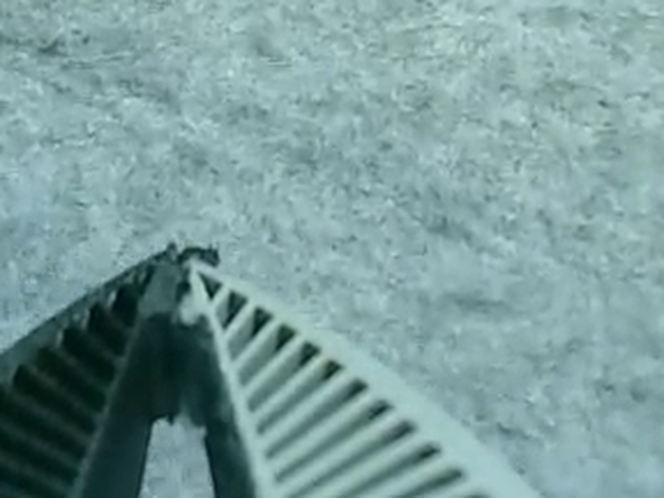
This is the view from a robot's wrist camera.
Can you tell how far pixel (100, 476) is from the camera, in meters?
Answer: Pixel (100, 476) sits about 0.097 m away.
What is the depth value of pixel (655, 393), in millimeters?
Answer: Pixel (655, 393) sits about 204 mm away.
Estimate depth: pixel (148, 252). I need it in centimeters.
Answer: That's 20.5 cm.
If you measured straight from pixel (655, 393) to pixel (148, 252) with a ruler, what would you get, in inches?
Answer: approx 3.9 in
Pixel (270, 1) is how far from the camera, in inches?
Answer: The depth is 9.2 in.
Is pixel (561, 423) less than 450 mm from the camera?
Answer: yes
